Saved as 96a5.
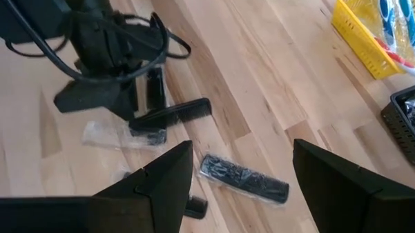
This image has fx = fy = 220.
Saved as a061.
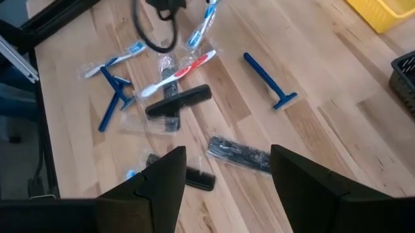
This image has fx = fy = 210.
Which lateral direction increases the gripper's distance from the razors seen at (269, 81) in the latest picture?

left

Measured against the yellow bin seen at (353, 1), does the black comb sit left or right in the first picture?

left

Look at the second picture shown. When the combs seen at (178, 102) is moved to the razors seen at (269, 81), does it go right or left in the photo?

right

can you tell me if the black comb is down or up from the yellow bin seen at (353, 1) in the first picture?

down

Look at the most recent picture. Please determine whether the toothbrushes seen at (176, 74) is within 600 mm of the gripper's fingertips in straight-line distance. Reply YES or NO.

YES

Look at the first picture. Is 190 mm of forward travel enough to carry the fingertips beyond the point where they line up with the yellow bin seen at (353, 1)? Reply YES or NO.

NO

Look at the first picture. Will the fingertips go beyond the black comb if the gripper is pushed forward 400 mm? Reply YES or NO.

YES

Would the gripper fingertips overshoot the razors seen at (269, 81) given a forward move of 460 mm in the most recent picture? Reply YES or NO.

YES

